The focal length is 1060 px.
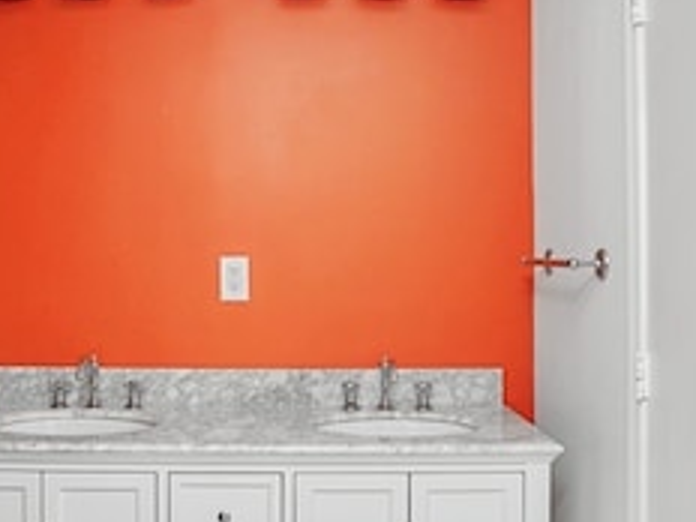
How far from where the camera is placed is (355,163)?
3.03 meters

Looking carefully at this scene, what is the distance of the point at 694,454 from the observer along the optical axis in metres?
1.87

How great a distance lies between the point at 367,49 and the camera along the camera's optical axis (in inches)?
119

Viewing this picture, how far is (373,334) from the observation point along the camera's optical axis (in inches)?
120

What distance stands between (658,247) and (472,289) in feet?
3.37

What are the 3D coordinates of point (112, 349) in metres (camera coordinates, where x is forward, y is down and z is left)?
(3.00, 0.25, 0.67)

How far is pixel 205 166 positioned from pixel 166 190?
13 centimetres

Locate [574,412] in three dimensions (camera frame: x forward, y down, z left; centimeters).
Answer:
(262, 37, -55)

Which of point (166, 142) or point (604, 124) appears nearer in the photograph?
point (604, 124)

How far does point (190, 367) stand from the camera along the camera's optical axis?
3.00 meters

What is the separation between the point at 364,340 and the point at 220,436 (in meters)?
0.69

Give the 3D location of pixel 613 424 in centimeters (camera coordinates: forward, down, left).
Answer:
(228, 34, -56)

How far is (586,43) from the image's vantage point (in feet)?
8.24

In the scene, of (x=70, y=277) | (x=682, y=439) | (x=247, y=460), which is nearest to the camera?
(x=682, y=439)

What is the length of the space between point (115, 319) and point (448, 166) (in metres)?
1.05

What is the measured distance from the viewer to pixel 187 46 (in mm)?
3004

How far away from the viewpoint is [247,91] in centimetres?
301

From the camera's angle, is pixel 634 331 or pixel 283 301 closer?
pixel 634 331

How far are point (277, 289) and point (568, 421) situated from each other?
881 millimetres

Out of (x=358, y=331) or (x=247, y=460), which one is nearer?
(x=247, y=460)

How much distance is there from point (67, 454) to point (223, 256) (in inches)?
33.5

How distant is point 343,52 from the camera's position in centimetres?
303

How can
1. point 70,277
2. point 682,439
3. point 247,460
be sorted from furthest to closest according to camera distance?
point 70,277, point 247,460, point 682,439
